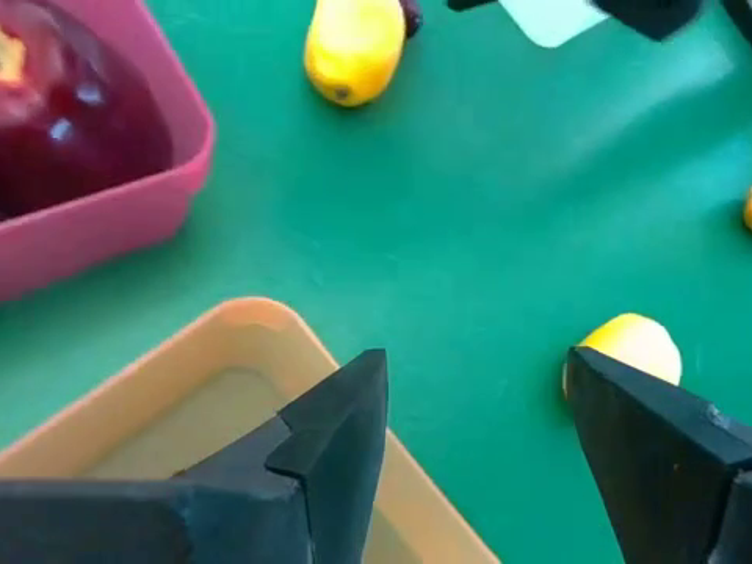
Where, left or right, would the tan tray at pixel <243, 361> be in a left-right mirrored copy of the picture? Right.
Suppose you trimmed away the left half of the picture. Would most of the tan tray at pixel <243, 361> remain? No.
